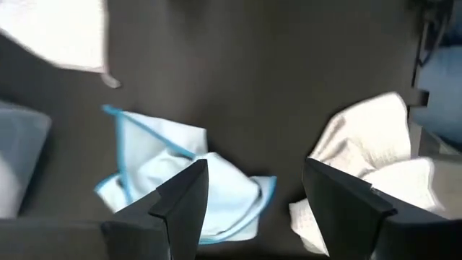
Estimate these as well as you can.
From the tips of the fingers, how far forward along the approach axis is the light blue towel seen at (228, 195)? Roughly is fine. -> It's 14cm.
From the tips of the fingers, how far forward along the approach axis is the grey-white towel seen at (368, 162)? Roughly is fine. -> It's 21cm.
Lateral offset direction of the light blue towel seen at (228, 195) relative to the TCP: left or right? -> Left, that's it.
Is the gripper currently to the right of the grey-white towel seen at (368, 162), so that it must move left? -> Nope
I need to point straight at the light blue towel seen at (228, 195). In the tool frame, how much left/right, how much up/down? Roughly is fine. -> Move the gripper 2cm to the left and 11cm down.
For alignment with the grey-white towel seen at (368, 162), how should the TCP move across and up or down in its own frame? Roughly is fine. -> The in-plane displacement from the gripper axis to the grey-white towel seen at (368, 162) amounts to 19cm to the right and 10cm down.
